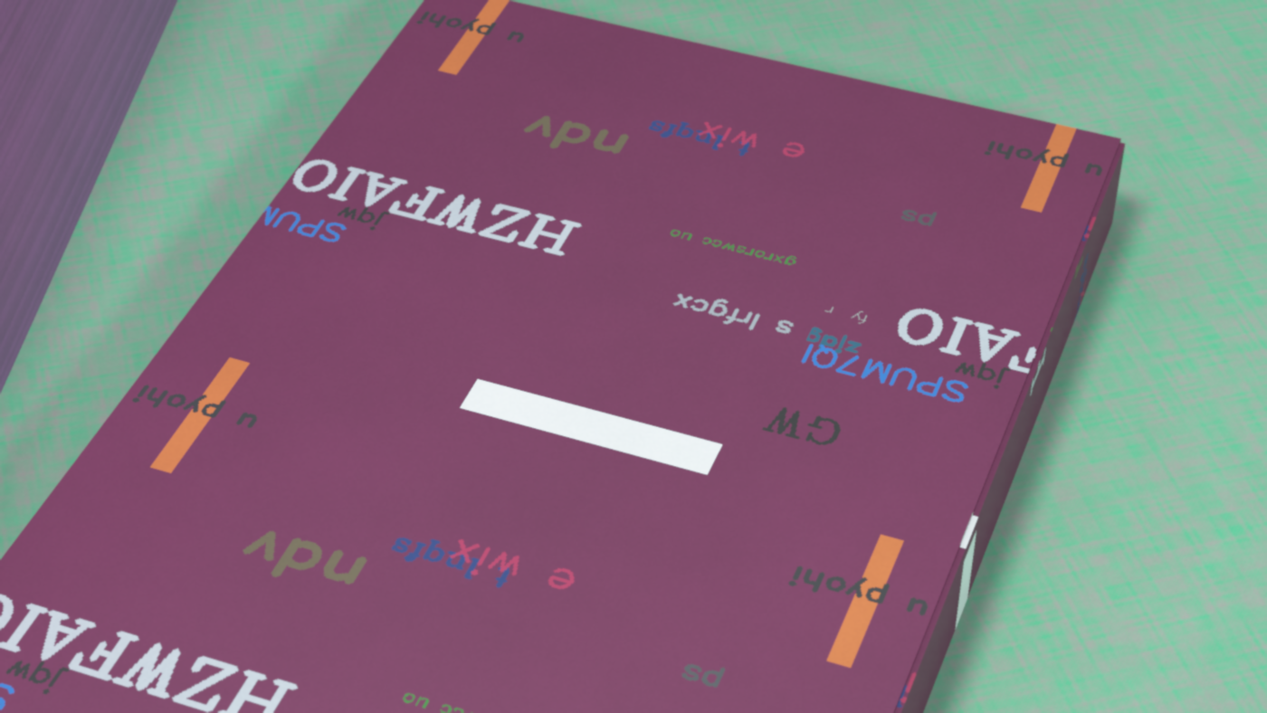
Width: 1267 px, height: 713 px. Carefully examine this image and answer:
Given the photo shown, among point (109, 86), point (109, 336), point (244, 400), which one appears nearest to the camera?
point (244, 400)

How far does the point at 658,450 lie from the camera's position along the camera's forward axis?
18.78 inches

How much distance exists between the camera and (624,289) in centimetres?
50.9

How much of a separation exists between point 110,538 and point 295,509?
0.106ft

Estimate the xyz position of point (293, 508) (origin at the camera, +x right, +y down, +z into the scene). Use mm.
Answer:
(-60, 27, 466)

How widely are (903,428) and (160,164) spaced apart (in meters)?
0.185

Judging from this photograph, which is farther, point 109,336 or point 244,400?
point 109,336

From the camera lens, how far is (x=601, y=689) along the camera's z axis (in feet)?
1.431

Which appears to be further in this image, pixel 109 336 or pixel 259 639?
pixel 109 336

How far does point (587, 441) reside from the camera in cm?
47.9

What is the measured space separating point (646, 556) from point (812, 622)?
1.24 inches

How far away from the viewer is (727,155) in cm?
54.0

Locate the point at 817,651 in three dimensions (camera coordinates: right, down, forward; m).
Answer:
(0.031, 0.049, 0.442)

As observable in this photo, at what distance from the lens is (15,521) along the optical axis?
49.4 cm

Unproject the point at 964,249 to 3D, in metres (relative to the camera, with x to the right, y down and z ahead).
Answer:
(0.065, -0.021, 0.518)

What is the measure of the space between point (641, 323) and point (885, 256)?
0.052 meters

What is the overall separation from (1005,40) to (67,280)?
0.218 metres

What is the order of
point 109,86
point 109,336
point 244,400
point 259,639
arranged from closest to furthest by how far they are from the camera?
point 259,639
point 244,400
point 109,336
point 109,86

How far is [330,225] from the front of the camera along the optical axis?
1.716 feet

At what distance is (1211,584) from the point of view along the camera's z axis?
0.484m

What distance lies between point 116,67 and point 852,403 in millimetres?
190

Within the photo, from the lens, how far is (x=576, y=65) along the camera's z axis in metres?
0.562

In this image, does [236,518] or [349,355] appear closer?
[236,518]
